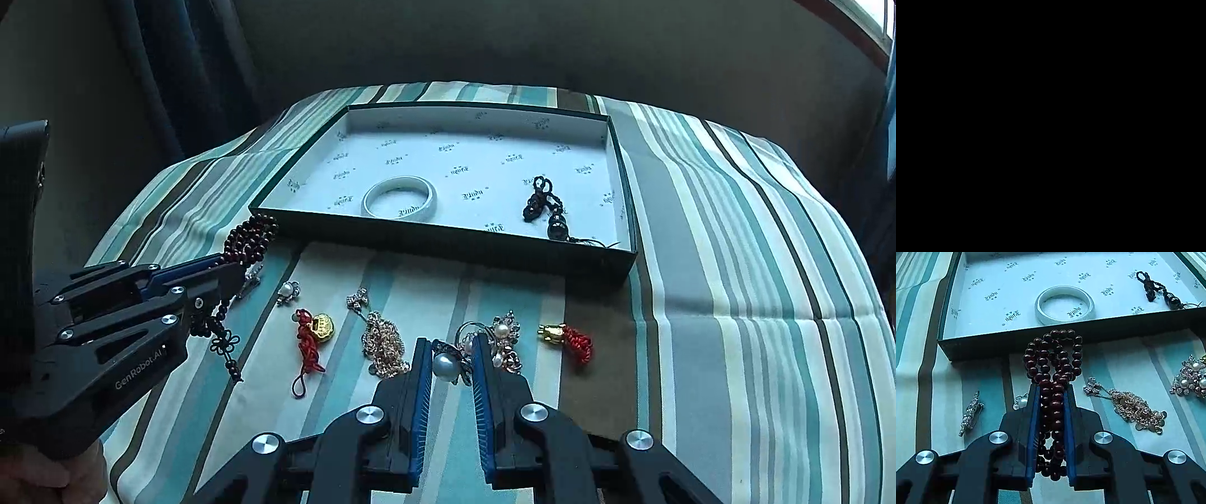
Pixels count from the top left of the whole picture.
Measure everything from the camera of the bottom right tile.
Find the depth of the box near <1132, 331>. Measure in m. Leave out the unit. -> 0.243
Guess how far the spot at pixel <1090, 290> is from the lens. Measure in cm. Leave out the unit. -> 29.4
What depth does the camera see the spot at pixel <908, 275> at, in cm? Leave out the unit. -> 35.8
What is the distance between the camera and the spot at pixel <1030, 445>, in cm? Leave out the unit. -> 8.2
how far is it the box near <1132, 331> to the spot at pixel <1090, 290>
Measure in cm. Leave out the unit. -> 9.1
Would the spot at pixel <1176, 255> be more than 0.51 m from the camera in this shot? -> No.
